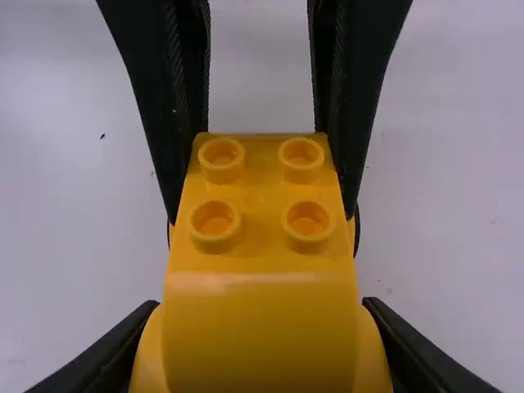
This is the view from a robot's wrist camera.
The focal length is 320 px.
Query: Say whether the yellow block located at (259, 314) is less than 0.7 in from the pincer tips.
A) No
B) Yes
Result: A)
